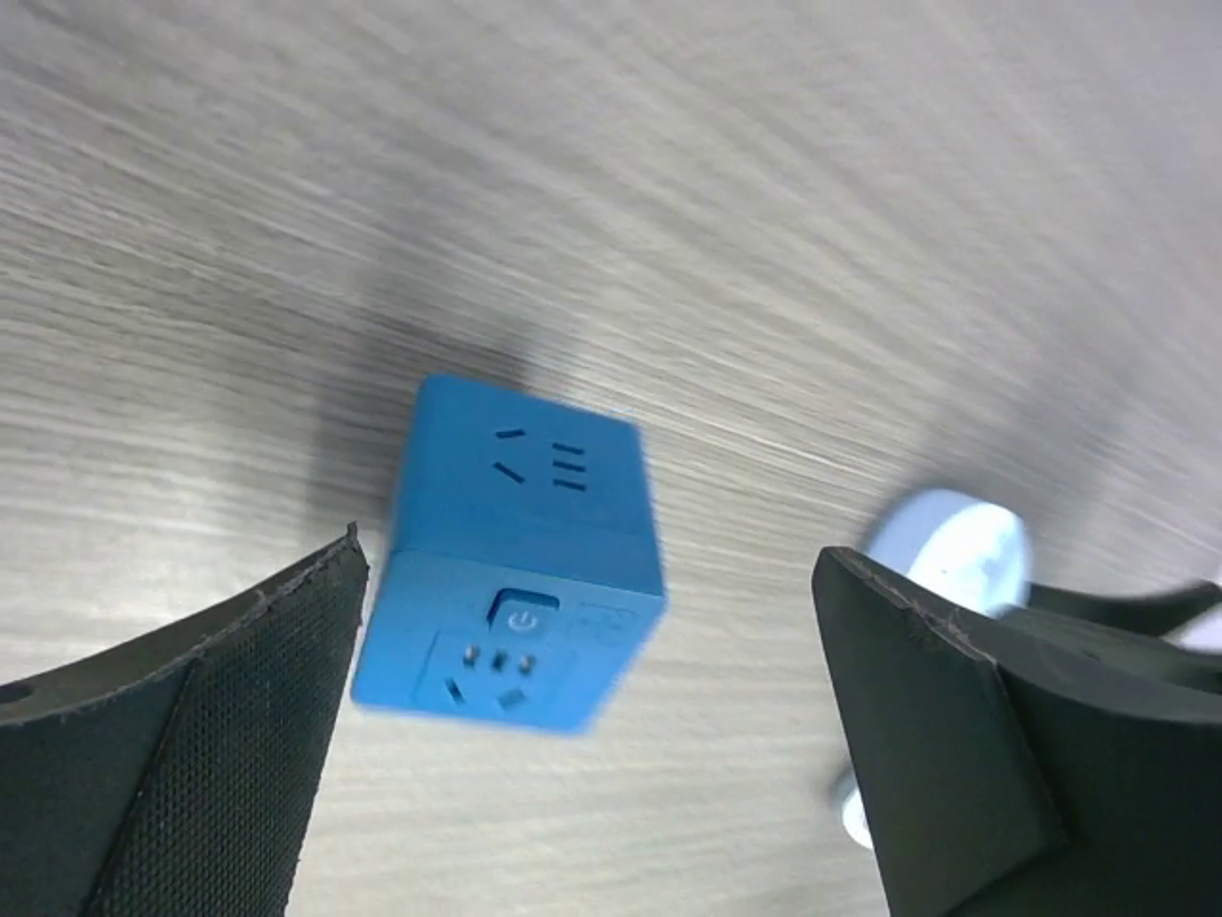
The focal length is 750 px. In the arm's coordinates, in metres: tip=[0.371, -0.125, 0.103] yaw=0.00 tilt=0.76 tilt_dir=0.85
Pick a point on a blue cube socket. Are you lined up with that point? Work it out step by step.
Blue cube socket: at (524, 593)
Spot straight below the gripper: (596, 554)
Error right in the picture ~ -0.017 m
Error up in the picture ~ -0.003 m
Picture right, in the arm's axes = (cos(yaw), sin(yaw)) = (cos(0.00), sin(0.00)) = (1.000, 0.000)
Picture up, in the arm's axes = (-sin(yaw), cos(yaw)) = (0.000, 1.000)
Move = error right * picture right + error up * picture up = -0.017 * (1.000, 0.000) + (-0.003) * (0.000, 1.000) = (-0.017, -0.003) m
Goal = tip + move = (0.371, -0.125) + (-0.017, -0.003) = (0.354, -0.128) m
Length of the move = sqrt((-0.017)**2 + (-0.003)**2) = 0.017 m
Lined up (within 0.02 m)? 0.017 < 0.02, so yes
